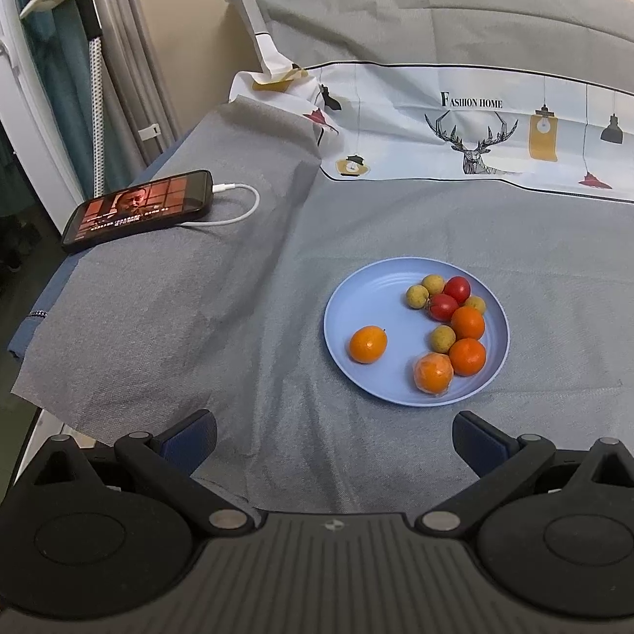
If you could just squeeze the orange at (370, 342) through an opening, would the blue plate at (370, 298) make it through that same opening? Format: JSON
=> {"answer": "no"}
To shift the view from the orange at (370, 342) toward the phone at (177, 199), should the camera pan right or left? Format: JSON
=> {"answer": "left"}
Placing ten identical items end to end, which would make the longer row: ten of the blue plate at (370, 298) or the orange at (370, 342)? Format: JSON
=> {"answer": "the blue plate"}
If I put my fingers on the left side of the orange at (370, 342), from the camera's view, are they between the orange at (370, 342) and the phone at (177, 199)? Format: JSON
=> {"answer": "yes"}
